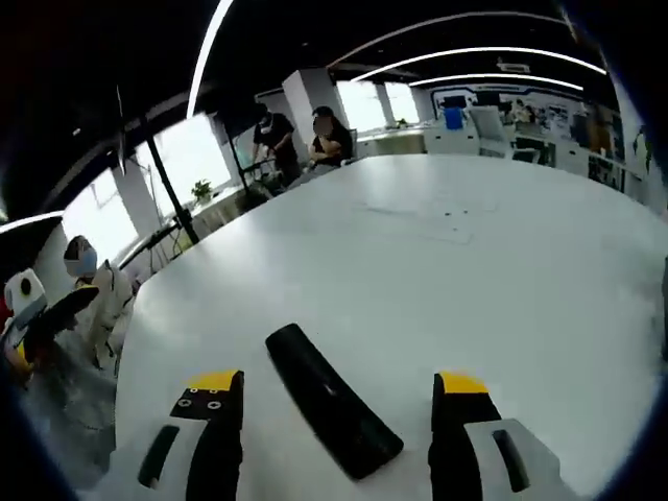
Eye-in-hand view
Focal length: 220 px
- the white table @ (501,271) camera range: 0.18 metres
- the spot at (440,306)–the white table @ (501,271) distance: 0.08 metres
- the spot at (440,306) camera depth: 0.18 metres
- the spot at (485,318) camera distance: 0.15 metres
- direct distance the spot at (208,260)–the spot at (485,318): 0.52 metres
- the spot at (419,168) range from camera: 0.60 metres
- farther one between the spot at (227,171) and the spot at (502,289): the spot at (227,171)
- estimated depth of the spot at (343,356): 0.17 metres
